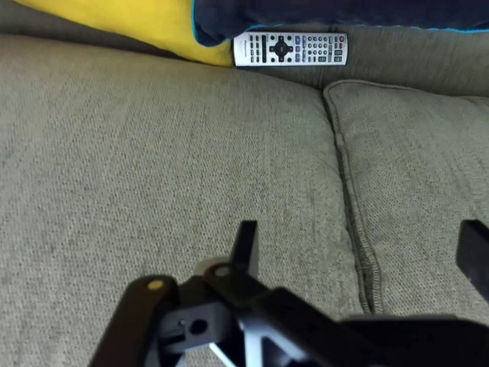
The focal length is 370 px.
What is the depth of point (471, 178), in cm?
47.4
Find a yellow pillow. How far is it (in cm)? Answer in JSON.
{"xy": [155, 21], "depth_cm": 47.9}
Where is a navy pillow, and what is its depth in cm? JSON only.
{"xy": [223, 17], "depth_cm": 42.4}
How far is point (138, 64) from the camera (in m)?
0.49
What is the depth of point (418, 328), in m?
0.09
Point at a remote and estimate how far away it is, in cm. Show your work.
Pixel: (264, 49)
Endpoints: (233, 49), (347, 49)
Span in the image = 347 − 233 = 114 px
Actual span ≈ 19.2 cm
Depth = focal length × actual span ÷ span in the image = 370 × 19.2 ÷ 114 = 62.3 cm
